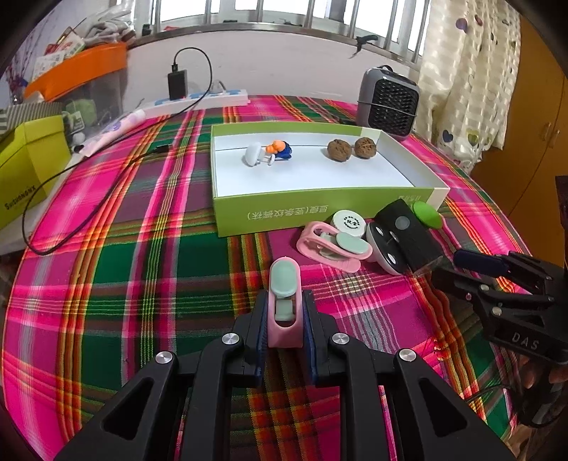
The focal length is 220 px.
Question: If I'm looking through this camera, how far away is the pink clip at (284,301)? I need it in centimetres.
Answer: Maybe 10.7 centimetres.

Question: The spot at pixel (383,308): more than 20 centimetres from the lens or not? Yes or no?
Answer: no

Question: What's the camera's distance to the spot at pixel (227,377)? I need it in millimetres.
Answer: I'd estimate 62 millimetres.

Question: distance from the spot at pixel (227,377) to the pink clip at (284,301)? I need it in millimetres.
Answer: The distance is about 51 millimetres.

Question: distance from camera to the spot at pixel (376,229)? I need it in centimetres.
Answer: I'd say 14.9 centimetres.

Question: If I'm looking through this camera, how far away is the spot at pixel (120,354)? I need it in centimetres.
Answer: About 9.1 centimetres from the camera.

